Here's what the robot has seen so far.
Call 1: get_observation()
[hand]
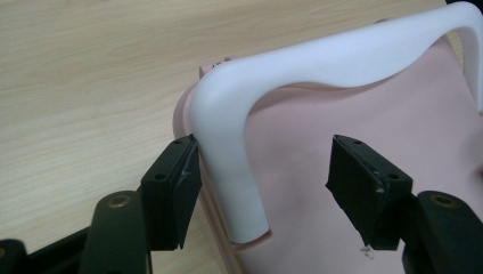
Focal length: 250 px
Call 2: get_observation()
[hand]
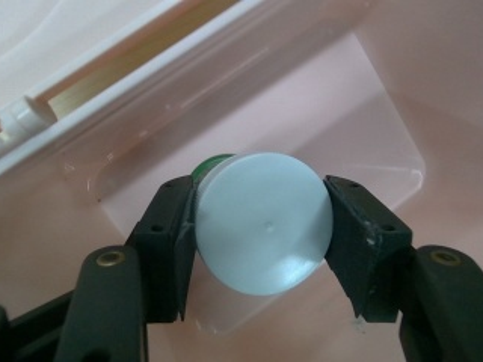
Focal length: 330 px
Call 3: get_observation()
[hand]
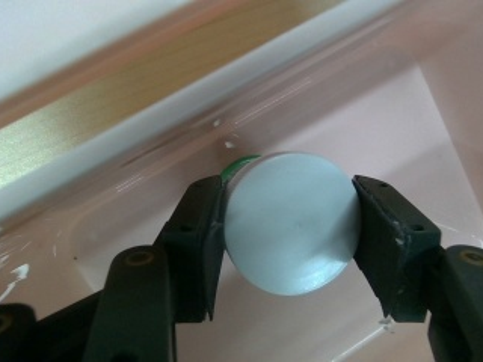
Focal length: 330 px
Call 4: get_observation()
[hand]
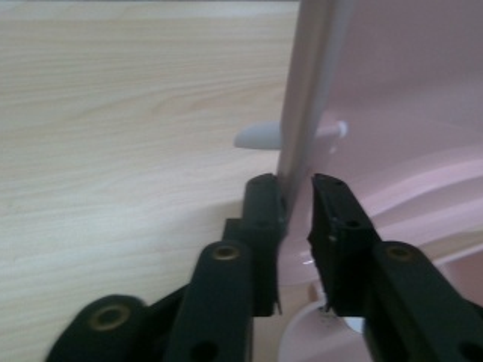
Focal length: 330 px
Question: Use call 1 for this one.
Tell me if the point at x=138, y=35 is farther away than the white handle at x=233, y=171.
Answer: yes

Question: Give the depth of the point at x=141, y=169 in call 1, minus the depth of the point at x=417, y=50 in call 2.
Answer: 5.2 centimetres

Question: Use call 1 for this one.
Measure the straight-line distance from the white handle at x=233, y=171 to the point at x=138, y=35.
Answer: 23.4 centimetres

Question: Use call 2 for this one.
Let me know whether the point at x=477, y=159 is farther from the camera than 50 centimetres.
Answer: no

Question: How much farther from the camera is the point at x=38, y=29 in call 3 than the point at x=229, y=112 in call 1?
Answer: 5.5 centimetres

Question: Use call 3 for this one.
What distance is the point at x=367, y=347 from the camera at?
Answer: 19.0 centimetres

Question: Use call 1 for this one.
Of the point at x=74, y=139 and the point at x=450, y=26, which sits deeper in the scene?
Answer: the point at x=74, y=139

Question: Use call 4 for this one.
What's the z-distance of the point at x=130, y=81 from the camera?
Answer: 29.6 centimetres

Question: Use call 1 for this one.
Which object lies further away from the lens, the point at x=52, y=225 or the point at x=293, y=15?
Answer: the point at x=293, y=15

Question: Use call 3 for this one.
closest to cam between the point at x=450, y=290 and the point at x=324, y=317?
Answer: the point at x=450, y=290

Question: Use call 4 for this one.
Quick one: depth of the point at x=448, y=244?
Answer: 29.8 centimetres

